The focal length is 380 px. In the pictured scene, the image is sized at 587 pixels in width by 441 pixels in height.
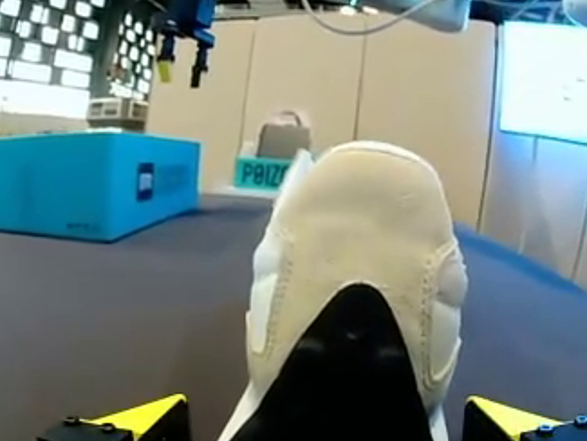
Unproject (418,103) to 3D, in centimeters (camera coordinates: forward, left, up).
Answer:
(211.2, -72.2, 70.5)

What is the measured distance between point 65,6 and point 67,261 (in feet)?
24.289

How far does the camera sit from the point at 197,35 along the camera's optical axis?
0.617 meters

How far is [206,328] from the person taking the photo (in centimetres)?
25.3

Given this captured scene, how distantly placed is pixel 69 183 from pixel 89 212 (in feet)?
0.163

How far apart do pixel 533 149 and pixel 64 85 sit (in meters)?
7.085

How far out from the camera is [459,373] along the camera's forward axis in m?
0.207

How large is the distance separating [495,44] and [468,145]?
0.669m

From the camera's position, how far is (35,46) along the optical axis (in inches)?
194.74

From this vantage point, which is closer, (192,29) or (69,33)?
(192,29)

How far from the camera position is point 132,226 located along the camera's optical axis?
1.674 ft

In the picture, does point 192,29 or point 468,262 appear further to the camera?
point 192,29

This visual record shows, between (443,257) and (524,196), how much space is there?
234.6 centimetres

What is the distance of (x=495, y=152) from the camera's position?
2010 mm

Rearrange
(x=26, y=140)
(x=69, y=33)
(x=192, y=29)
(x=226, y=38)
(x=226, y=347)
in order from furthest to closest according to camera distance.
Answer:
(x=69, y=33) > (x=226, y=38) > (x=192, y=29) > (x=26, y=140) > (x=226, y=347)

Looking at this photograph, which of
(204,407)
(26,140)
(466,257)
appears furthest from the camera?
(466,257)

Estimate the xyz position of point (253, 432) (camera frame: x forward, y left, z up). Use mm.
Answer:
(108, 14, -67)

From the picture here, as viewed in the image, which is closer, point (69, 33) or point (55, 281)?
point (55, 281)

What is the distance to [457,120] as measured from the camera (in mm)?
2044

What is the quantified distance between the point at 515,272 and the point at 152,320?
474mm

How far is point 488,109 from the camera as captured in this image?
1.967 metres

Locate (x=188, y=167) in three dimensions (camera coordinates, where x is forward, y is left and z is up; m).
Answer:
(0.726, 0.205, 0.106)

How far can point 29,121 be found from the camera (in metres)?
5.315
